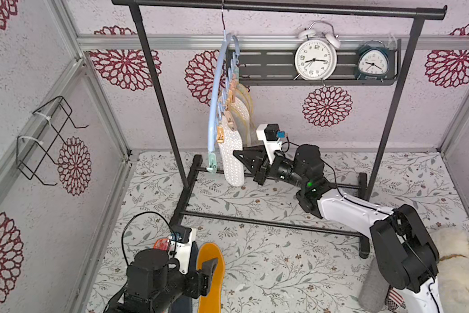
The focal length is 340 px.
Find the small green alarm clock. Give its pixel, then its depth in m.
(373, 63), 0.915 m
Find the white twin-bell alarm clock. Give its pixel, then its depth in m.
(315, 56), 0.891 m
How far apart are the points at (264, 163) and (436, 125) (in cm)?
74.2
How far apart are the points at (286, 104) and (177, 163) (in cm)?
41.2
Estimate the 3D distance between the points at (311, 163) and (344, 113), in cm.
50.8
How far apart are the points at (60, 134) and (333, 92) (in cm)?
79.6
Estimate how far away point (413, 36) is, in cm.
62.6
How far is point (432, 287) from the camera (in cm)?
61.0
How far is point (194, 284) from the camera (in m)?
0.67
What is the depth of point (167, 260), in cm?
57.9
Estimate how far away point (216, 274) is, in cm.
92.8
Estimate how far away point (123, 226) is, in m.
1.04
